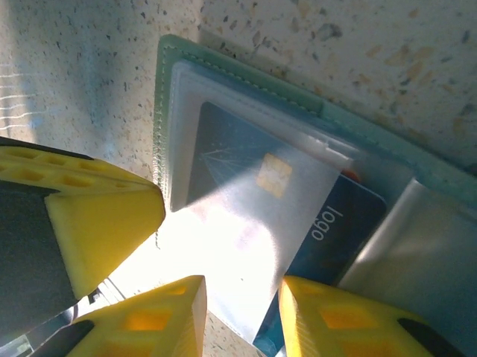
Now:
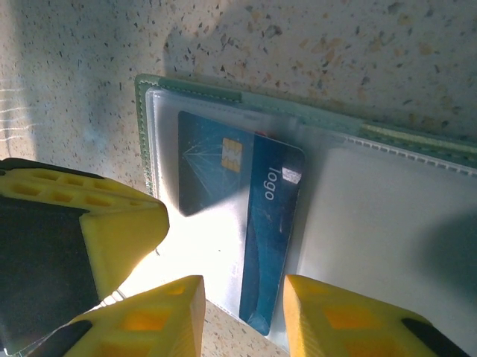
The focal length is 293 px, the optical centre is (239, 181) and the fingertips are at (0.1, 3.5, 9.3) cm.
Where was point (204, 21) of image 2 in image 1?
[231, 13]
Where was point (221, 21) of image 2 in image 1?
[255, 14]
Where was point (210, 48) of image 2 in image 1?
[238, 49]
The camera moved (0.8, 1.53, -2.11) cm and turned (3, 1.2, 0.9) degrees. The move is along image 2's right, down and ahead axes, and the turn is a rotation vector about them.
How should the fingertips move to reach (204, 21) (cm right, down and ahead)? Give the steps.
Same point in image 1: (231, 13)
Lens distortion: small
Corrected for the turn = (231, 13) rotated by (-3, -1.2, -0.9) degrees = (223, 33)
Parallax in x = 223 − 204 = 19 px
Pixels from centre = 223 − 239 = -16 px
Depth = (focal length × move right − pixels from centre × move ahead) / parallax = (293 × 0.8 − (-16) × (-2.11)) / 19 = (234.4 − 33.76) / 19 = 200.64 / 19 = 10.6 cm
Right of the camera = (x − centre x) × depth / focal length = (204 − 239) × 10.6 / 293 = -1.3 cm
Down from the camera = (y − centre y) × depth / focal length = (21 − 181) × 10.6 / 293 = -5.8 cm
From the fingertips = (right, down, depth) − fingertips = (-1.3, -5.8, 10.6) − (0.1, 3.5, 9.3) = (-1.4, -9.3, 1.3) cm
Would closing now pinch that exact spot? no
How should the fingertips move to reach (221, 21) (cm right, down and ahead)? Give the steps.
Same point in image 1: (255, 14)
Lens distortion: small
Corrected for the turn = (255, 14) rotated by (-3, -1.2, -0.9) degrees = (246, 34)
Parallax in x = 246 − 221 = 25 px
Pixels from centre = 246 − 239 = 7 px
Depth = (focal length × move right − pixels from centre × move ahead) / parallax = (293 × 0.8 − 7 × (-2.11)) / 25 = (234.4 − (-14.77)) / 25 = 249.17 / 25 = 10.0 cm
Right of the camera = (x − centre x) × depth / focal length = (221 − 239) × 10.0 / 293 = -0.6 cm
Down from the camera = (y − centre y) × depth / focal length = (21 − 181) × 10.0 / 293 = -5.5 cm
From the fingertips = (right, down, depth) − fingertips = (-0.6, -5.5, 10.0) − (0.1, 3.5, 9.3) = (-0.7, -9.0, 0.7) cm
Would closing now pinch that exact spot? no
